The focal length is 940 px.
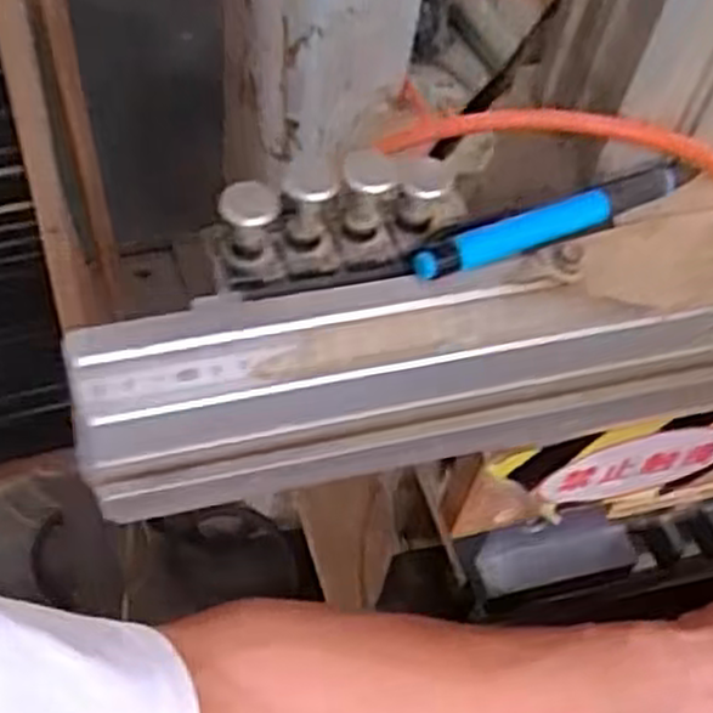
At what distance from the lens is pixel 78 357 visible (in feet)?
1.03

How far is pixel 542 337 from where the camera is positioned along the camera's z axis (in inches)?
14.08

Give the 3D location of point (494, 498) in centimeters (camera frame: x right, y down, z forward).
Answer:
(6.5, 7.0, 45.0)

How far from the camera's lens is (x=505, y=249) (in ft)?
1.18

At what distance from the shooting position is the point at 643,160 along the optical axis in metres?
0.39

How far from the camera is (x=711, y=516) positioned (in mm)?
621

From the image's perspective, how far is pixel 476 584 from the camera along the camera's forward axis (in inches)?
22.82

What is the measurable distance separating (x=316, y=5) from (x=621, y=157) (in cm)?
63.1

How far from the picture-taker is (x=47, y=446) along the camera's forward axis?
0.95 m

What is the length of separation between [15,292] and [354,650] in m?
0.52

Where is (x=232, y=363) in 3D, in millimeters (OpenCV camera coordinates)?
(-44, 4, 328)

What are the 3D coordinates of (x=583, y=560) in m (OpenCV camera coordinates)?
(0.141, 0.131, 0.590)

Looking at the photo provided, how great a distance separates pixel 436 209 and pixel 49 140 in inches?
20.35

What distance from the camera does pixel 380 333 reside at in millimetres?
343

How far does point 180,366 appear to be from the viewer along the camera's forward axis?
323mm
